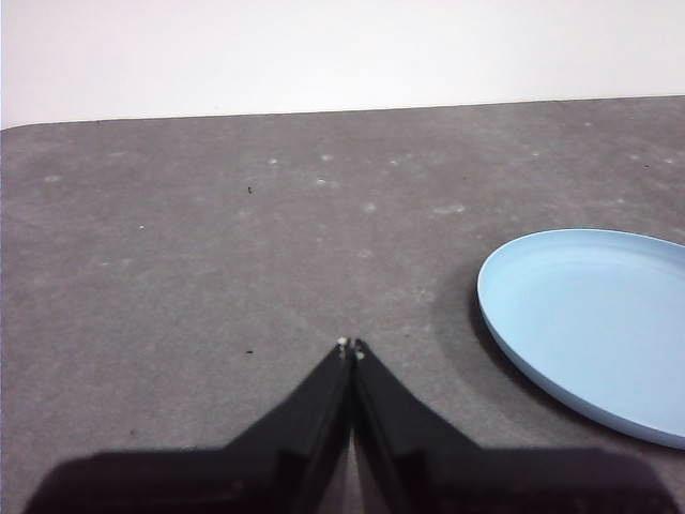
The camera is separated from the point at [290, 497] by 62 mm.
The image puts the point at [380, 434] at a depth of 83 mm.
Comparing the point at [167, 197] with the point at [338, 92], the nearer to the camera is the point at [167, 197].
The distance from the camera to the point at [117, 56] comes out to 670 mm.
